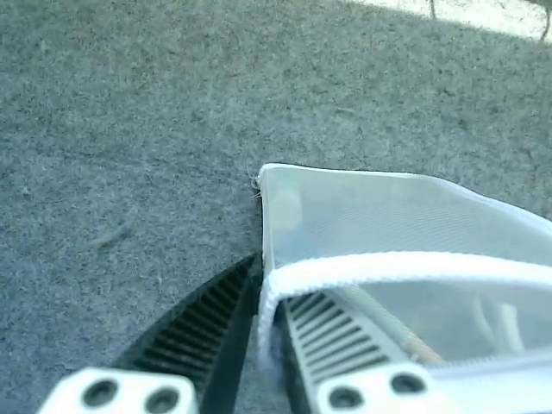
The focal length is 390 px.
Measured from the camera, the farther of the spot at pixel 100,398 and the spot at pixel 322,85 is the spot at pixel 322,85.
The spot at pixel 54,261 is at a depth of 28.9 cm.
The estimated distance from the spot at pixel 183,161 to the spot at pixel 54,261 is 12.0 cm.
